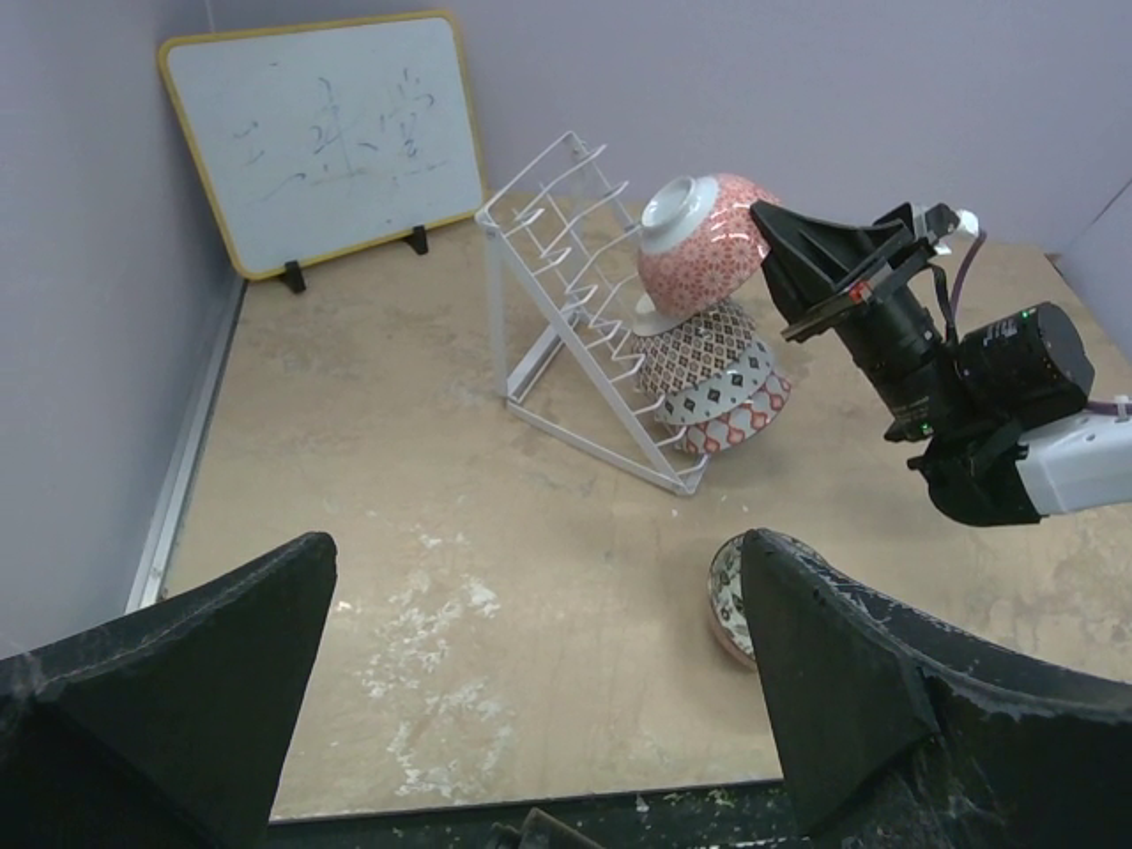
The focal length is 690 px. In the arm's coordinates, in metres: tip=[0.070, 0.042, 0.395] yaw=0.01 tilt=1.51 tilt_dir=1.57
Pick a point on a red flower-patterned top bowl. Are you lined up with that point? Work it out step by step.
Red flower-patterned top bowl: at (704, 246)
Spot straight below the gripper: (452, 833)
Gap right in the picture ≈ 0.124 m
Gap up in the picture ≈ 0.309 m
Picture right, in the arm's axes = (cos(yaw), sin(yaw)) = (cos(0.01), sin(0.01)) = (1.000, 0.010)
Picture up, in the arm's axes = (-sin(yaw), cos(yaw)) = (-0.010, 1.000)
Move = gap right × picture right + gap up × picture up = 0.124 × (1.000, 0.010) + 0.309 × (-0.010, 1.000) = (0.121, 0.310) m
New position = tip + move = (0.070, 0.042) + (0.121, 0.310) = (0.191, 0.352) m
Distance to move = √(0.121² + 0.310²) = 0.333 m
Lined up (within 0.02 m)? 0.333 ≥ 0.02, so no
